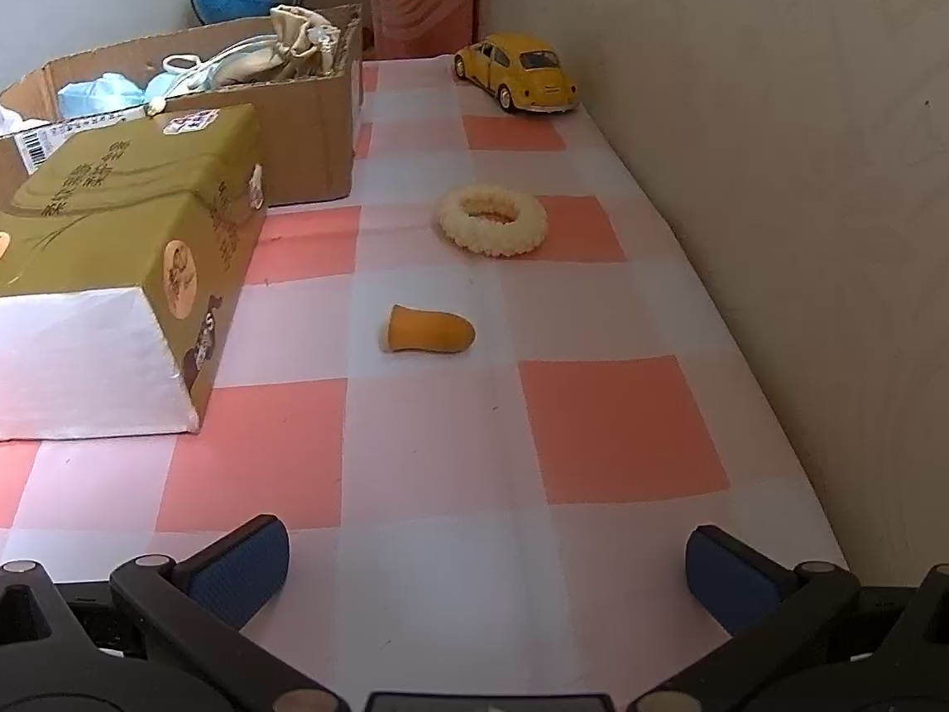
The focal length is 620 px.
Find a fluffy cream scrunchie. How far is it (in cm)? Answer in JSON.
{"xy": [462, 214], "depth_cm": 24.1}
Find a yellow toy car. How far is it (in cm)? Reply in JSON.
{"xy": [517, 69], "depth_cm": 34.9}
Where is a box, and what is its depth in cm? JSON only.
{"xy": [85, 315], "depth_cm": 13.9}
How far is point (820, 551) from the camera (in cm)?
15.3
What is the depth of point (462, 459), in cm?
17.3
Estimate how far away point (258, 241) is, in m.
0.253
